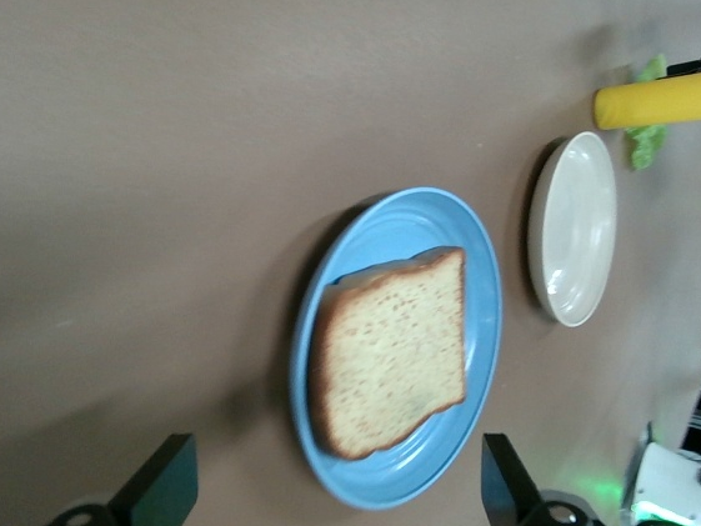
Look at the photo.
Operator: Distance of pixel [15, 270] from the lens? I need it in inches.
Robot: The camera is 6.8in from pixel [15, 270].
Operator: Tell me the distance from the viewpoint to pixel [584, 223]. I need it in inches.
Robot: Estimated at 21.0in.
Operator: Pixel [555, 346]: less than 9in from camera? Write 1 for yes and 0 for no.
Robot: 0
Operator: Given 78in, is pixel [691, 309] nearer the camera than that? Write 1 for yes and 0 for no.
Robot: 1
